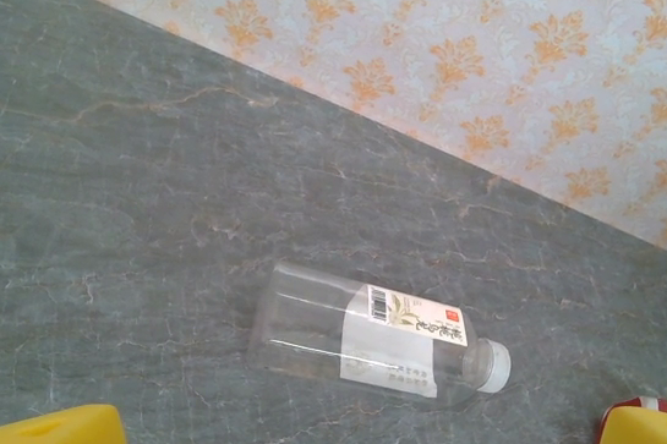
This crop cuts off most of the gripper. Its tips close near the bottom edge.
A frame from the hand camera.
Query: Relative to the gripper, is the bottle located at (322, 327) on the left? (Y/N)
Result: Y.
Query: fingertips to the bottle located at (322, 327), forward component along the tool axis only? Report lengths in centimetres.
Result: Looks like 19.5 centimetres.
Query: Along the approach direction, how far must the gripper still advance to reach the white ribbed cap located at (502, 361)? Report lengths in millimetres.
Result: Close to 224 millimetres.
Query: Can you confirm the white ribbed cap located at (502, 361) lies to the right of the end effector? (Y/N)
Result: Y.
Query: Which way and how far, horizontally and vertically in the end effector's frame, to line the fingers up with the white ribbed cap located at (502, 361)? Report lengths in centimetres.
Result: Go 10.6 centimetres right and 16.1 centimetres down.
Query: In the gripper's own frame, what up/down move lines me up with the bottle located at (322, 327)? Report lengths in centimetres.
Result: The gripper should go 11.1 centimetres down.
